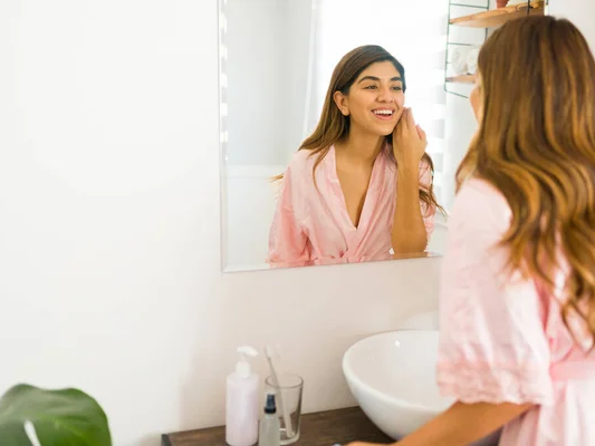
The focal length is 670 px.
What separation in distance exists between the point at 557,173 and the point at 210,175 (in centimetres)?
68

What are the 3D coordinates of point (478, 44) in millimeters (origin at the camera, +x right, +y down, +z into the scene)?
(413, -409, 1533)

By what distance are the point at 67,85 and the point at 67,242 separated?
0.30 metres

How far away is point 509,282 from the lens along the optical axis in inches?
38.2

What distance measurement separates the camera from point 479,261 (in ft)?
3.27

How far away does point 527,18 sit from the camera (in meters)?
1.08

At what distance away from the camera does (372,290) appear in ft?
5.06

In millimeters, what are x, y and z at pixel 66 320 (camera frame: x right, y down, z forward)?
(-452, 191, 1323)

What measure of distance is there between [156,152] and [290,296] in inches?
16.7

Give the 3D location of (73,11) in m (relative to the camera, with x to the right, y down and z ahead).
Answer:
(-0.41, -0.39, 1.23)

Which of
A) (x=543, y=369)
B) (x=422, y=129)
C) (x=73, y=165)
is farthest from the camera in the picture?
(x=422, y=129)

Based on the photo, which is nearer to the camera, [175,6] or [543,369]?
[543,369]

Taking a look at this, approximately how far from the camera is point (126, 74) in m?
1.28

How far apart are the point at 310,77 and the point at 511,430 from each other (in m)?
0.77

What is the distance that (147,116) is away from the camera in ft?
4.29

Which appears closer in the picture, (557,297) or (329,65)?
(557,297)

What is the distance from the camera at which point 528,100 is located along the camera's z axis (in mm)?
1026

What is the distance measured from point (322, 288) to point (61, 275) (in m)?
0.54

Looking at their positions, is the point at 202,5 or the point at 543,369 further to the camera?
the point at 202,5

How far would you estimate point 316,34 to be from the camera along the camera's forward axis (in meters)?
1.38

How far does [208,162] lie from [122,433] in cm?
59

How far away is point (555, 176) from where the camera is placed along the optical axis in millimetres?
981

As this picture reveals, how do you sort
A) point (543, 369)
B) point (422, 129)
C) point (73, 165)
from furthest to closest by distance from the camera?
point (422, 129)
point (73, 165)
point (543, 369)
